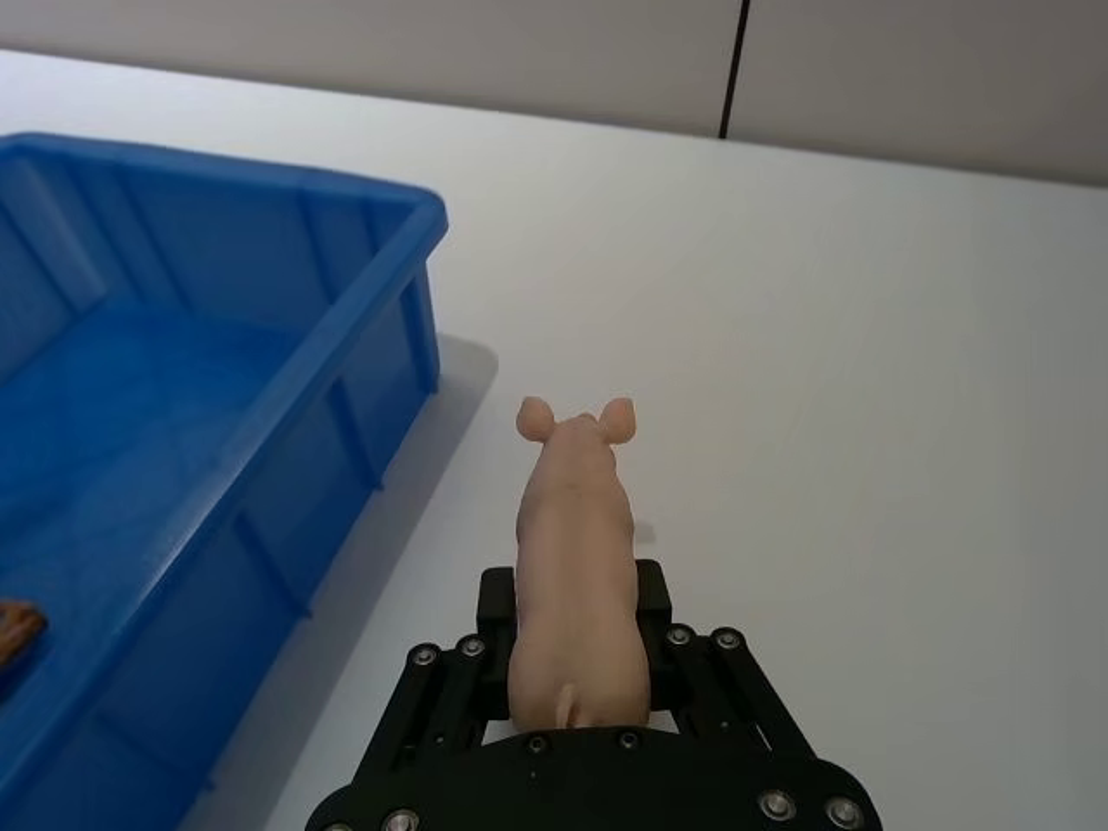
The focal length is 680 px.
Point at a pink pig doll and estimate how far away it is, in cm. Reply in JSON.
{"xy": [572, 502], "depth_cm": 15.8}
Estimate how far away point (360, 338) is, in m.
0.179
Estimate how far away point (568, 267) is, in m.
0.312
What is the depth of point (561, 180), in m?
0.363
